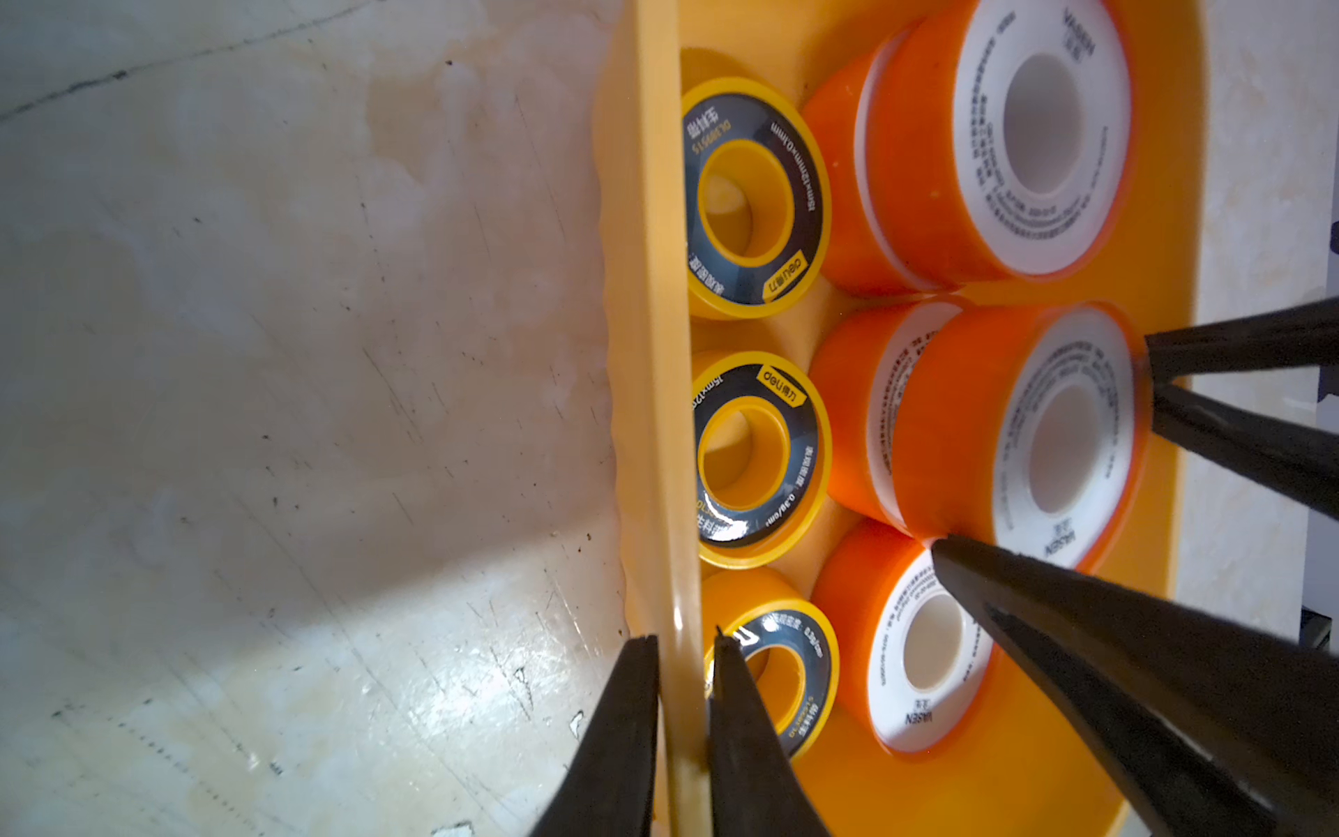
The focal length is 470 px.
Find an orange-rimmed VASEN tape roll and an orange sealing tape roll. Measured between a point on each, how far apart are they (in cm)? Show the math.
Orange-rimmed VASEN tape roll: pixel (1025, 413), depth ≈ 11.3 cm
Orange sealing tape roll: pixel (913, 643), depth ≈ 15.2 cm
Gap across the image ≈ 7.1 cm
Depth gap = 15.2 - 11.3 = 3.9 cm
Distance = sqrt(gap across the image^2 + depth gap^2) = sqrt(7.1^2 + 3.9^2) = 8.1 cm
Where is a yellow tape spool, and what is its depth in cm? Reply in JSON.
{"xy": [755, 176], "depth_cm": 12.3}
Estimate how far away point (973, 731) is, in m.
0.16
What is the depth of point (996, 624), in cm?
11.4
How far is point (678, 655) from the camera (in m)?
0.07
